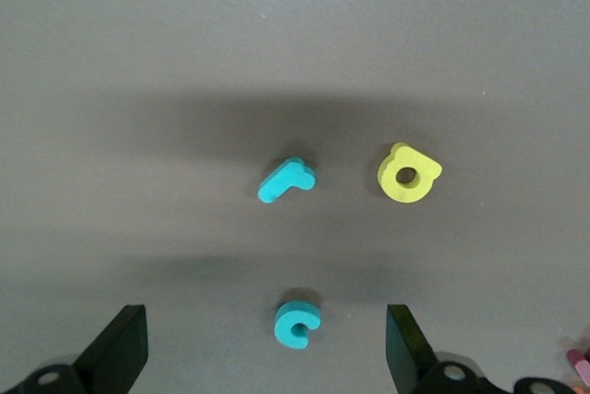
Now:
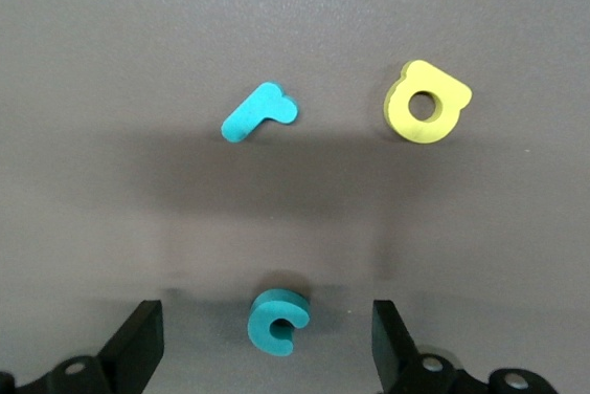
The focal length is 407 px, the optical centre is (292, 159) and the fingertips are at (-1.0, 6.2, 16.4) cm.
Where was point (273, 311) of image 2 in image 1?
[294, 318]
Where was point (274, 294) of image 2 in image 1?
[294, 306]
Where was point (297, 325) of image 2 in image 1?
[311, 327]
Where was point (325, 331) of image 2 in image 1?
[332, 330]
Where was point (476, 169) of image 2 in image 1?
[445, 217]
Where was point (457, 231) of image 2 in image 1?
[431, 259]
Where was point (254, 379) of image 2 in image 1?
[276, 364]
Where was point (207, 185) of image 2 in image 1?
[246, 231]
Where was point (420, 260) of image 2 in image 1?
[402, 279]
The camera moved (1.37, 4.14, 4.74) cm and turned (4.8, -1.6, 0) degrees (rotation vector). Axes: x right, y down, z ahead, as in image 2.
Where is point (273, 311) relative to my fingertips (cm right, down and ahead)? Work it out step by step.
Same point in image 1: (294, 318)
Lens distortion: small
Corrected for the turn = (294, 318) rotated by (-4.8, 1.6, 0) degrees = (306, 359)
Shift in y = 359 - 311 = 48 px
Pixels from centre = 359 - 159 = 200 px
Depth = (focal length · move down - pixels from centre · move ahead) / shift = (407 · 4.14 - 200 · 4.74) / 48 = (1684.98 - 948) / 48 = 736.98 / 48 = 15.4 cm
Right of the camera = (x - centre x) · depth / focal length = (273 - 292) · 15.4 / 407 = -0.7 cm
Down from the camera = (y - centre y) · depth / focal length = (311 - 159) · 15.4 / 407 = 5.8 cm
From the fingertips = (right, down, depth) - fingertips = (-0.7, 5.8, 15.4) - (-1.0, 6.2, 16.4) = (0.3, -0.4, -1.0) cm
Between the fingers? yes
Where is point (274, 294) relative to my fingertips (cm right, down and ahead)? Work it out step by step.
Same point in image 1: (294, 306)
Lens distortion: small
Corrected for the turn = (294, 306) rotated by (-4.8, 1.6, 0) degrees = (306, 346)
Shift in y = 346 - 294 = 52 px
Pixels from centre = 346 - 159 = 187 px
Depth = (focal length · move down - pixels from centre · move ahead) / shift = (407 · 4.14 - 187 · 4.74) / 52 = (1684.98 - 886.38) / 52 = 798.6 / 52 = 15.4 cm
Right of the camera = (x - centre x) · depth / focal length = (274 - 292) · 15.4 / 407 = -0.7 cm
Down from the camera = (y - centre y) · depth / focal length = (294 - 159) · 15.4 / 407 = 5.1 cm
From the fingertips = (right, down, depth) - fingertips = (-0.7, 5.1, 15.4) - (-1.0, 6.2, 16.4) = (0.3, -1.1, -1.0) cm
Between the fingers? maybe
